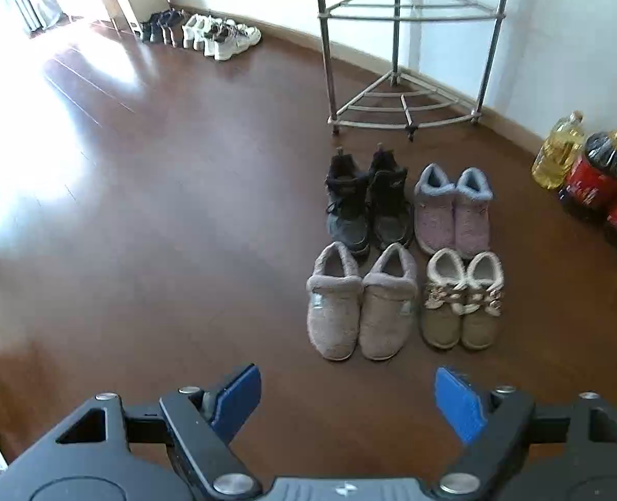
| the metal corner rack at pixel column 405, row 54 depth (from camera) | 49.4 in. |
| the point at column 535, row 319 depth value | 34.1 in. |
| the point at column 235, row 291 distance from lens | 40.3 in. |
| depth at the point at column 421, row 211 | 39.2 in. |
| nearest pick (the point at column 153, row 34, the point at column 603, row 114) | The point at column 603, row 114. |
